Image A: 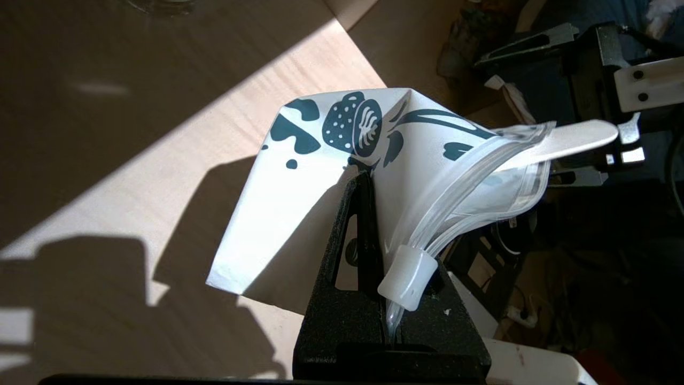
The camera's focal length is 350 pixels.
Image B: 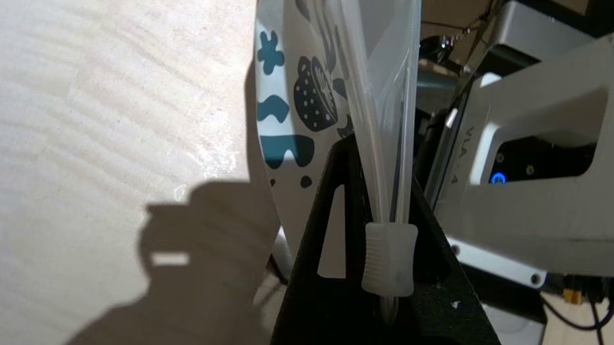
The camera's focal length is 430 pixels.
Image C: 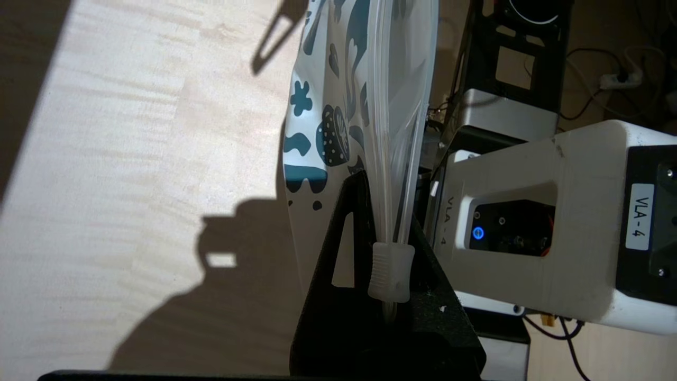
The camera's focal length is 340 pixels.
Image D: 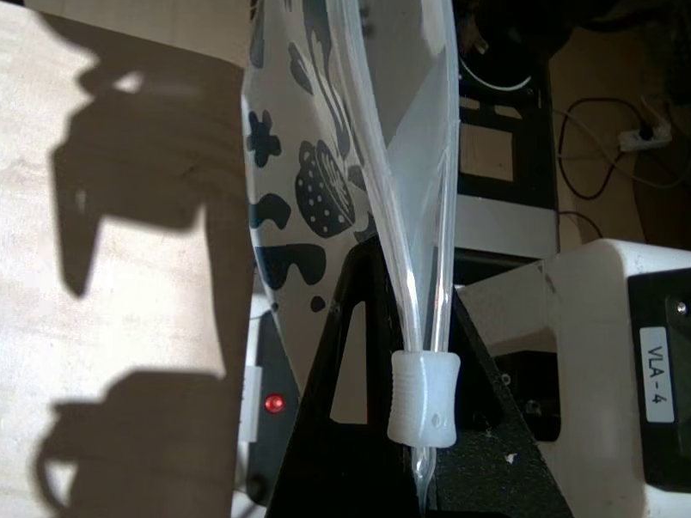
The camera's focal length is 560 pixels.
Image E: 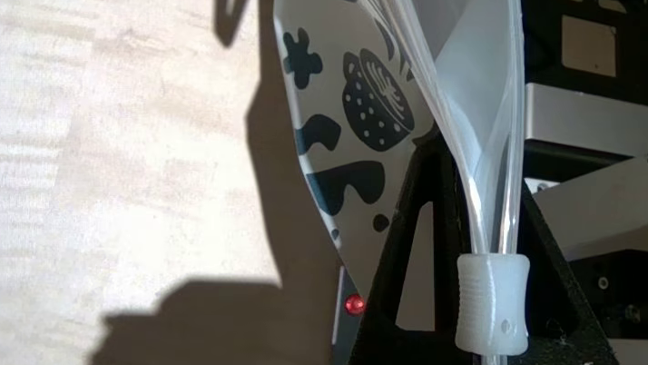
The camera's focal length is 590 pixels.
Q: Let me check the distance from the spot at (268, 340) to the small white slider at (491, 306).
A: Somewhere around 20.9 cm.
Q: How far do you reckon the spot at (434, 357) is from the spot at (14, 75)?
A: Roughly 25.1 cm in a straight line.
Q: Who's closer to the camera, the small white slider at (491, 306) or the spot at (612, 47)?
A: Looks like the small white slider at (491, 306).
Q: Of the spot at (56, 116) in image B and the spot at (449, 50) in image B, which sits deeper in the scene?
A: It would be the spot at (449, 50) in image B.
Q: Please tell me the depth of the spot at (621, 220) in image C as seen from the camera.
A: Somewhere near 20.9 cm.
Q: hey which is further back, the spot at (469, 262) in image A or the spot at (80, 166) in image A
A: The spot at (469, 262) in image A sits farther back.
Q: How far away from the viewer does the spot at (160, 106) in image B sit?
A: Roughly 23.1 cm from the viewpoint.
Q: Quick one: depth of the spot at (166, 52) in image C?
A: Somewhere near 23.4 cm.
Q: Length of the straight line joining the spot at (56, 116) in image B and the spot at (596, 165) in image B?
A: Roughly 29.8 cm in a straight line.
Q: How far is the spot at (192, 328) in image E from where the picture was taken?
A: Depth: 26.1 cm.
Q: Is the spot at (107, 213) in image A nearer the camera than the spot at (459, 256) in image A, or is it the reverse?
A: Should be the spot at (107, 213) in image A.
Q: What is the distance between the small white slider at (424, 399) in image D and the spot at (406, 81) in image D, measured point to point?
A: They're about 5.3 cm apart.
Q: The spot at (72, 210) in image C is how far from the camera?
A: About 21.3 cm.
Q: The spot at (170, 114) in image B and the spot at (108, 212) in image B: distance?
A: About 6.0 cm apart.
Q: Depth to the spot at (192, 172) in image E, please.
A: The depth is 27.5 cm.
